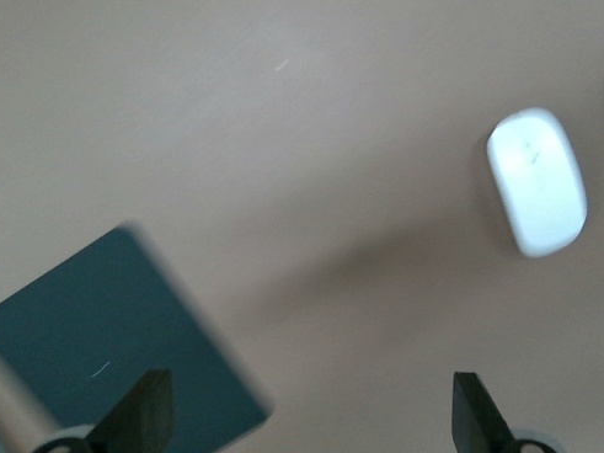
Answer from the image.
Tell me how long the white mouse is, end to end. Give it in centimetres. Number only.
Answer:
11.8
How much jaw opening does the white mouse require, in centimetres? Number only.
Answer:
6.2
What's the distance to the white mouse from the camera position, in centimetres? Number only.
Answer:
36.5
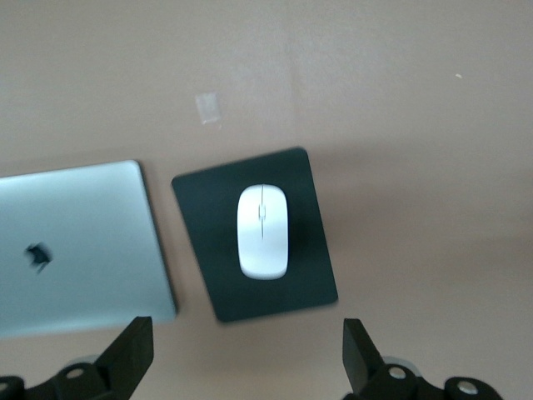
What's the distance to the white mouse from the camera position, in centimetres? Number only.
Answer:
37.3
